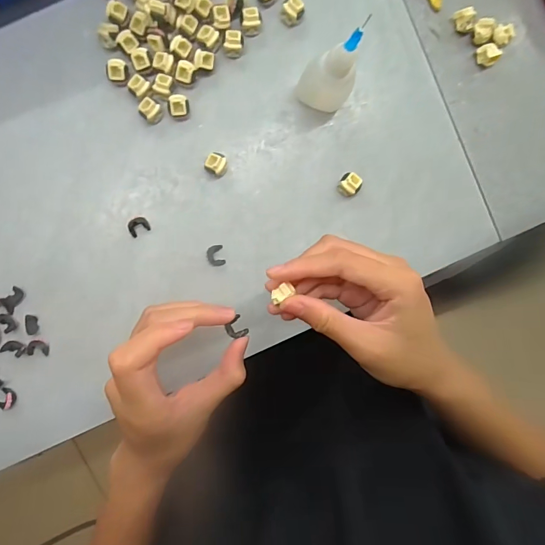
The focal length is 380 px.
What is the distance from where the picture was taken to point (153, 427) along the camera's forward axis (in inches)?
8.45

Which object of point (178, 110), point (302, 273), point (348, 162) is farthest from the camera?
point (348, 162)

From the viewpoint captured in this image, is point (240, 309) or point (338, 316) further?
point (240, 309)

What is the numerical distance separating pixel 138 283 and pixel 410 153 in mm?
238

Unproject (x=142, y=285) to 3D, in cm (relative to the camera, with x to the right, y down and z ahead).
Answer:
(-10.3, 1.0, 29.3)

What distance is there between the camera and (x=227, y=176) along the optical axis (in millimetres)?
296

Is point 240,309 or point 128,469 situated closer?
point 128,469

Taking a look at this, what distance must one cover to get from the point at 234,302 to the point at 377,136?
17.3 centimetres

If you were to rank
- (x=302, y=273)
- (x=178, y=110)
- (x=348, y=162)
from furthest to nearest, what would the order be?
1. (x=348, y=162)
2. (x=178, y=110)
3. (x=302, y=273)

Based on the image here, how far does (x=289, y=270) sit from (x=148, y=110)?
161 millimetres

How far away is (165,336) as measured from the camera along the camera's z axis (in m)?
0.20

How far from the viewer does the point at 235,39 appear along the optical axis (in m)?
0.28

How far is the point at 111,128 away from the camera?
28.1 centimetres

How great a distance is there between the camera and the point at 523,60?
31.4 centimetres

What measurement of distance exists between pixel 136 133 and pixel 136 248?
0.09 m

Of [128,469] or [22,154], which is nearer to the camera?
[128,469]

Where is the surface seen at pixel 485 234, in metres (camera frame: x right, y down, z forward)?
(0.170, -0.031, 0.321)

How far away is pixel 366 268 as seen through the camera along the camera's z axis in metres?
0.23

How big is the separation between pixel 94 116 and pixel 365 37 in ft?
0.71

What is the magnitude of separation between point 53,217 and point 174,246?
0.10 metres

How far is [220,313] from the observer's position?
0.23 m

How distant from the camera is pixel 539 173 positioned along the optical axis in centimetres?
32.4

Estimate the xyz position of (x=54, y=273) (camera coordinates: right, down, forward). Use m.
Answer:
(-0.171, 0.001, 0.285)
